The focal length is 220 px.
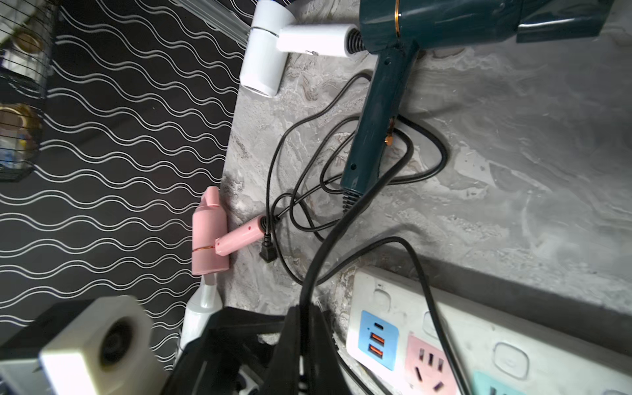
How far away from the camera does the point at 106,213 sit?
1.396ft

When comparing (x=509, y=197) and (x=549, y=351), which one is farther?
(x=509, y=197)

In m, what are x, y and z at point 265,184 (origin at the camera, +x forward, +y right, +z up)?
(0.385, -0.071, 0.015)

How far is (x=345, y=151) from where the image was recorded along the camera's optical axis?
0.276 m

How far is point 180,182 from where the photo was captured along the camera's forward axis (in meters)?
0.498

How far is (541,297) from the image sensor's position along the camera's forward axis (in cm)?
14.9

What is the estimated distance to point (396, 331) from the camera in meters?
0.183

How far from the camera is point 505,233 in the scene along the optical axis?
0.165 m

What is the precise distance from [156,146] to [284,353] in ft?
1.686

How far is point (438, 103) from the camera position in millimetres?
208

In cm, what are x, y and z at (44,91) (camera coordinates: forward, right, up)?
(31.0, -36.8, 13.3)

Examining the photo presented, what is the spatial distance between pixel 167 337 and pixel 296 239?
482mm

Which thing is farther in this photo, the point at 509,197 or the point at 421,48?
the point at 421,48

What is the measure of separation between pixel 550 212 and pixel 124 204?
1.983 ft

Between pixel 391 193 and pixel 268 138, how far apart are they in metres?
0.244

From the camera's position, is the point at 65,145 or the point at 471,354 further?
the point at 65,145

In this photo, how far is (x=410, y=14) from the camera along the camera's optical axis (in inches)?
7.41
